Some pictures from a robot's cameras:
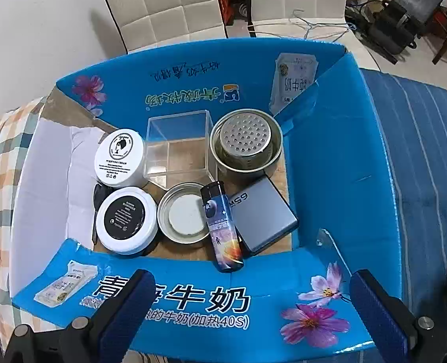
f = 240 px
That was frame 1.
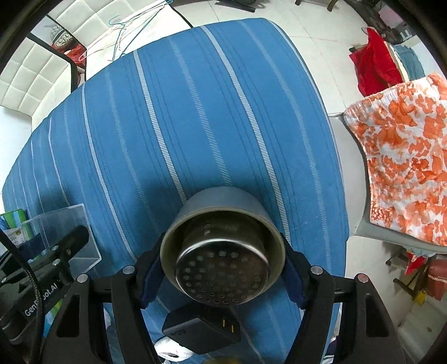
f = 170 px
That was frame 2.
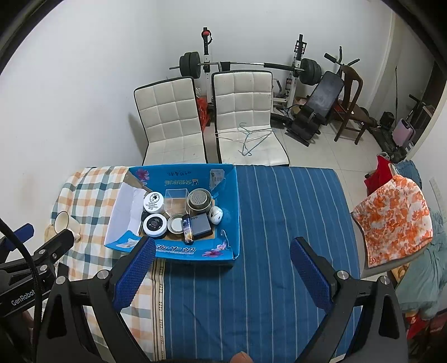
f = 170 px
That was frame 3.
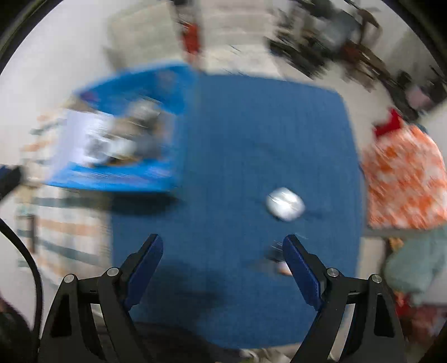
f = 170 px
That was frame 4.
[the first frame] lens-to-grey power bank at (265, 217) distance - 0.217 metres
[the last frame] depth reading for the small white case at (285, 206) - 0.297 metres
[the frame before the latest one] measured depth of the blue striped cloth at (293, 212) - 0.500 metres
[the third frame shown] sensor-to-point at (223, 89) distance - 0.940 metres
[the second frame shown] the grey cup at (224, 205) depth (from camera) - 0.082 metres
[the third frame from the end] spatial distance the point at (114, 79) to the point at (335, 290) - 0.211 metres
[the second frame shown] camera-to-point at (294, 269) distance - 0.075 metres
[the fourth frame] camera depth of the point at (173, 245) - 0.308 metres
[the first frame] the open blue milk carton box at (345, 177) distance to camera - 0.181 metres
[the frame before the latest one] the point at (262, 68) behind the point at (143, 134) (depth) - 0.249 metres
